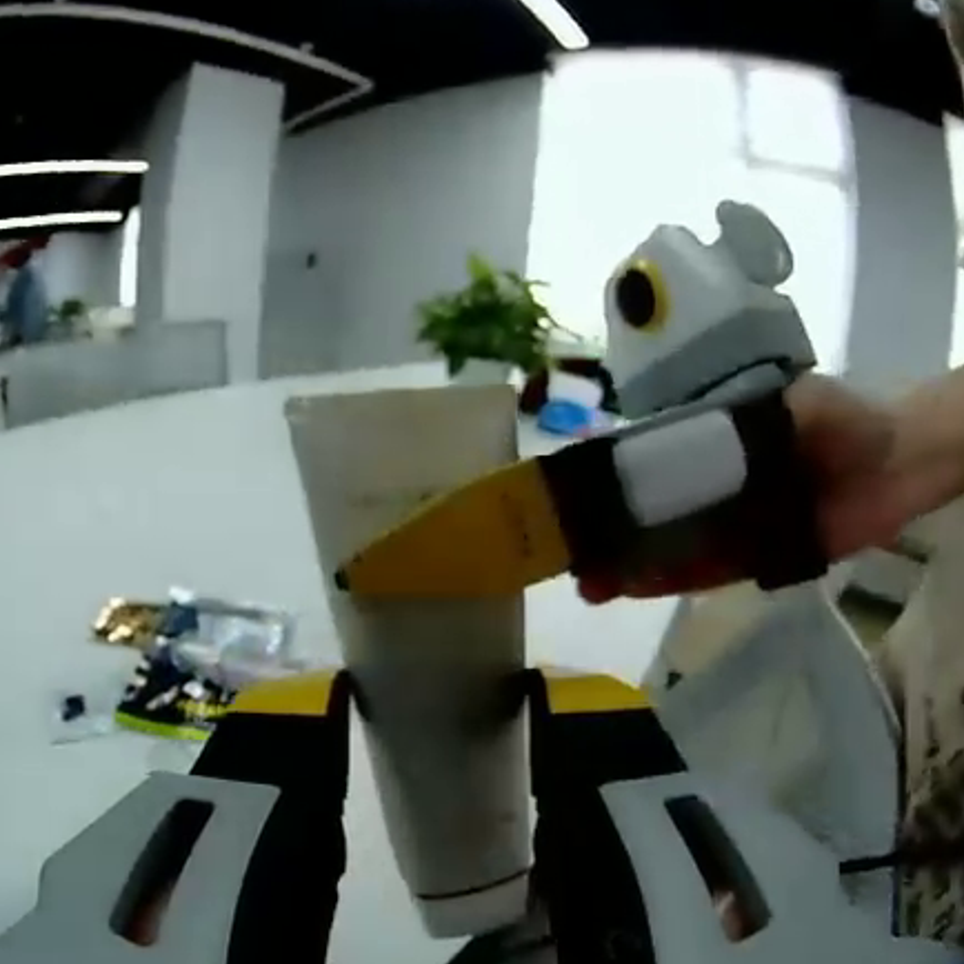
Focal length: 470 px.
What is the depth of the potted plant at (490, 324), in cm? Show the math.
True span ~ 26.2 cm
Edges: (458, 291), (534, 370)
Apparent span = sqrt((534 - 458)**2 + (370 - 291)**2) = 110 px
Depth = focal length * true span / apparent span = 470 * 26.2 / 110 = 111.9 cm
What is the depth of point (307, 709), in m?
0.085
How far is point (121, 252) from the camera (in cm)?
439.8
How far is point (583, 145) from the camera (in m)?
2.012
